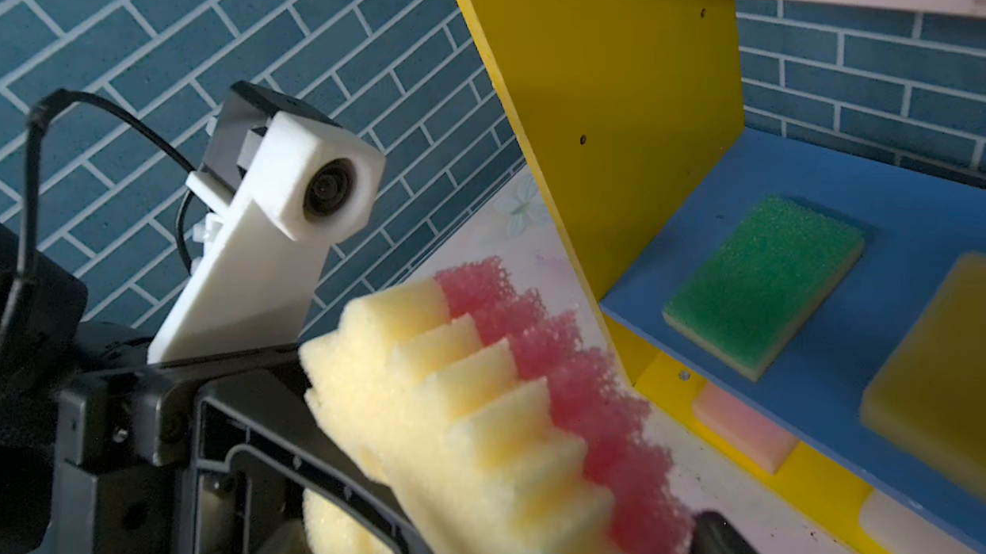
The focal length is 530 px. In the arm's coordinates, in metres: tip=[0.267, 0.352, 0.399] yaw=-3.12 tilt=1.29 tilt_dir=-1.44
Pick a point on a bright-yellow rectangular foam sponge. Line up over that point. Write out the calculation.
Bright-yellow rectangular foam sponge: at (978, 392)
Where the gripper would land: (486, 544)
Offset right in the picture ≈ 0.176 m
Offset up in the picture ≈ 0.104 m
Picture right, in the arm's axes = (cos(yaw), sin(yaw)) = (cos(-3.12), sin(-3.12)) = (-1.000, -0.022)
Picture up, in the arm's axes = (-sin(yaw), cos(yaw)) = (0.022, -1.000)
Move = offset right × picture right + offset up × picture up = 0.176 × (-1.000, -0.022) + 0.104 × (0.022, -1.000) = (-0.174, -0.108) m
Goal = tip + move = (0.267, 0.352) + (-0.174, -0.108) = (0.093, 0.244) m
Distance to move = √((-0.174)² + (-0.108)²) = 0.205 m
Lined up already (within 0.02 m)? 0.205 ≥ 0.02, so no
